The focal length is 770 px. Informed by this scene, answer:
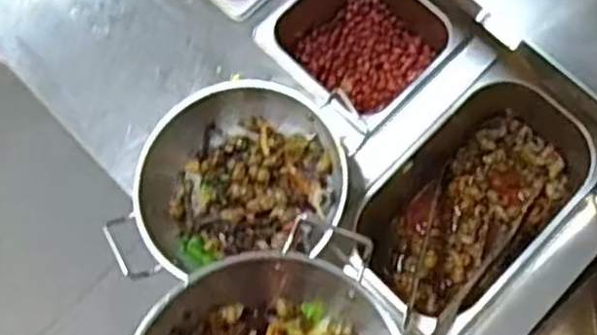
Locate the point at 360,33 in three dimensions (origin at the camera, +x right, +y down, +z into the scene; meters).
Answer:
(0.069, -0.151, 0.855)

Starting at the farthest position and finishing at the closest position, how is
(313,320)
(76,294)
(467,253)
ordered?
(76,294), (467,253), (313,320)

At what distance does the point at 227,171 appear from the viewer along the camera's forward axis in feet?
2.402

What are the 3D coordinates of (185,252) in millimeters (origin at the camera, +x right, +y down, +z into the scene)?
(-99, 75, 710)

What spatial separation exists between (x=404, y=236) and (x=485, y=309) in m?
0.132

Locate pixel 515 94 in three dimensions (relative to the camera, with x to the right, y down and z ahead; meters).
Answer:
(0.226, -0.075, 0.782)

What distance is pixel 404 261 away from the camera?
784 mm

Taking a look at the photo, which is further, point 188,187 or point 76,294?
point 76,294

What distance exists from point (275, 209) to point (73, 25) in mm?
323

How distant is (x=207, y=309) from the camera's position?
1.867 feet

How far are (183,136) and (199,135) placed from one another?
18mm

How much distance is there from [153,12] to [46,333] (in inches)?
36.50

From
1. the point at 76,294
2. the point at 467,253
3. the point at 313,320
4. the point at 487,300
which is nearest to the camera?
the point at 313,320

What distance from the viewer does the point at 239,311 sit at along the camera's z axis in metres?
0.573

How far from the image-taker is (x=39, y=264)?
158.1 centimetres

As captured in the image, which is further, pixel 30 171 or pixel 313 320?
pixel 30 171

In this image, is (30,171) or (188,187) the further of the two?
(30,171)

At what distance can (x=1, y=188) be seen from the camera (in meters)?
1.615

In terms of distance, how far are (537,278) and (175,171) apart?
349mm

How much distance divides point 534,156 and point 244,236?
12.36 inches

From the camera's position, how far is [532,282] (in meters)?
0.694

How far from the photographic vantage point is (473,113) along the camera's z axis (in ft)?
2.608
